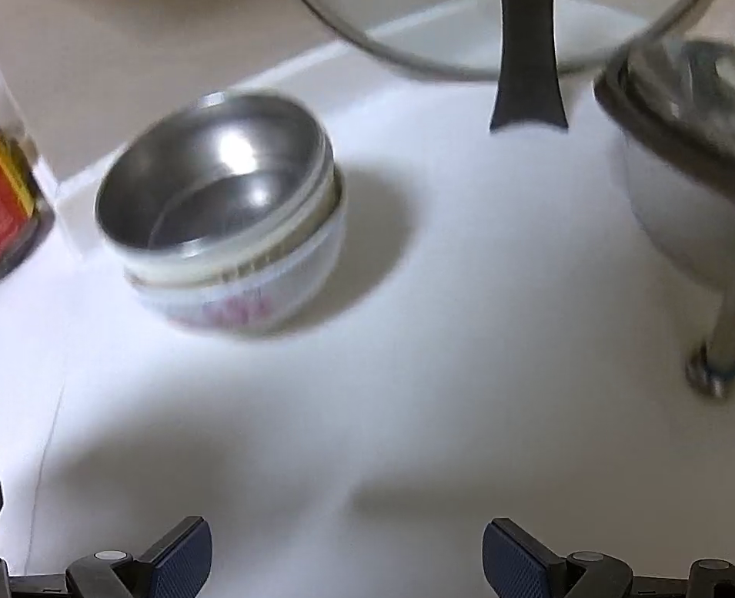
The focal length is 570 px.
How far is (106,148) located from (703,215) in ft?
1.235

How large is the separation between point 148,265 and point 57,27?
0.698 feet

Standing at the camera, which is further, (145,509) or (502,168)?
(502,168)

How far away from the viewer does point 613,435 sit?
0.761 ft

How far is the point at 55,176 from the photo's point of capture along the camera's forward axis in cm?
35.8

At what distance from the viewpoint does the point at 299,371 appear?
0.284 meters

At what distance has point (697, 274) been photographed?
0.937ft

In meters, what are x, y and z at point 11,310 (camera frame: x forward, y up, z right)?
(0.373, 0.001, -0.266)

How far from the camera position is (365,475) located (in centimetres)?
23.8

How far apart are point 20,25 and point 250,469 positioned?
310 millimetres

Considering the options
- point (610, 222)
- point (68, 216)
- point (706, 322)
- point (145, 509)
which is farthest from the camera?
point (68, 216)

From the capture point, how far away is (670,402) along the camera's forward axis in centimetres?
23.8

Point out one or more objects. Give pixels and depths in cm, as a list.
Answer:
- shiny metal bowl (214,173): 32.0 cm
- flowered white bowl (241,297): 24.4 cm

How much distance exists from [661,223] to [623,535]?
0.176m

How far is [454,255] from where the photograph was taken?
0.327m

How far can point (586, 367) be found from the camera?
26.0 centimetres

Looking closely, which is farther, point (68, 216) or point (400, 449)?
point (68, 216)

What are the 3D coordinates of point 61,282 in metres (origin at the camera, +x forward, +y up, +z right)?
(0.381, 0.019, -0.223)
